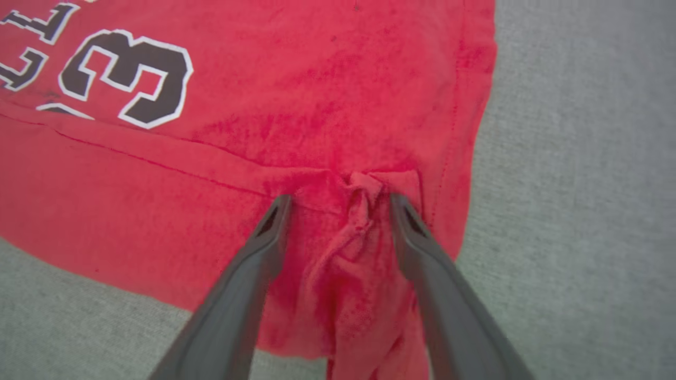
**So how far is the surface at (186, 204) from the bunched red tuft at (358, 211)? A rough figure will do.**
7 centimeters

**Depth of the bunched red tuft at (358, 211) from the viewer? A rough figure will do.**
10 centimeters

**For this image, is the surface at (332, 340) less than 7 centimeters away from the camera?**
no

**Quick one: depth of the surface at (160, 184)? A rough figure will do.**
11 centimeters

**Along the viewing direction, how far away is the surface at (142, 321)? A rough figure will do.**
11 centimeters

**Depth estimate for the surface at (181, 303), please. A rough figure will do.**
10 centimeters

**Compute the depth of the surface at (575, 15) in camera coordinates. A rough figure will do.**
14 centimeters

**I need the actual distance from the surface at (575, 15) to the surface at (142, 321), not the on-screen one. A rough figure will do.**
27 centimeters

